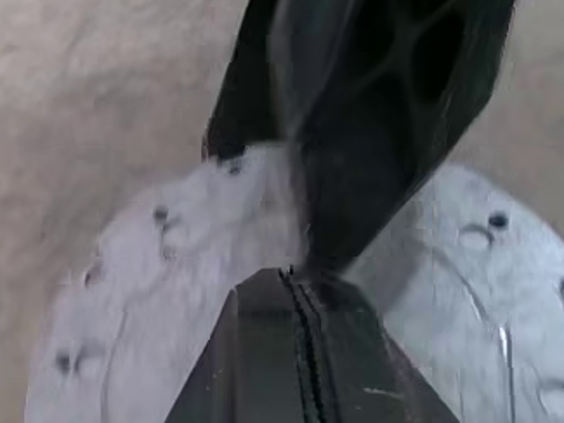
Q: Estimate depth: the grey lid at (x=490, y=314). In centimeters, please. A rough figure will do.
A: 12 cm or so.
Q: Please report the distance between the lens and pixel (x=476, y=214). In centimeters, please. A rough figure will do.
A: Somewhere near 13 cm.
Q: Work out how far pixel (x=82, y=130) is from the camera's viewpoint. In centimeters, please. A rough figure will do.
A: About 19 cm from the camera.
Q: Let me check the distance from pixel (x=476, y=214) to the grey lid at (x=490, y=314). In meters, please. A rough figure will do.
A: Just about 0.02 m.
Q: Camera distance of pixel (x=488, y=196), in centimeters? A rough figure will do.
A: Estimated at 14 cm.
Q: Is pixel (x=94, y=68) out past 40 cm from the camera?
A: No.
